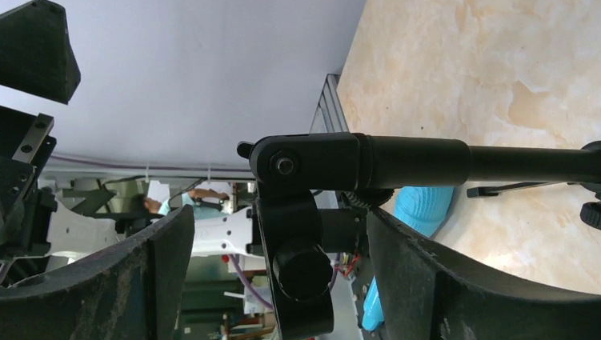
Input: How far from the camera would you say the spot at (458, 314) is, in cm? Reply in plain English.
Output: In this image, the depth of the spot at (458, 314) is roughly 7.2 centimeters.
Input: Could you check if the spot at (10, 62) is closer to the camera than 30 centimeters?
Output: Yes.
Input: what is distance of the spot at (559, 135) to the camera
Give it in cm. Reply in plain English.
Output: In camera coordinates, the spot at (559, 135) has a depth of 21.8 centimeters.
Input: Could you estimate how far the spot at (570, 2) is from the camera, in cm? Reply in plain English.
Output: Along the camera's viewing axis, the spot at (570, 2) is 21.1 centimeters out.
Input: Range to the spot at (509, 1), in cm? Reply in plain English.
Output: The image puts the spot at (509, 1) at a depth of 25.4 centimeters.
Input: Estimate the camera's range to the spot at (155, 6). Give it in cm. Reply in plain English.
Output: Looking through the camera, the spot at (155, 6) is about 51.6 centimeters away.
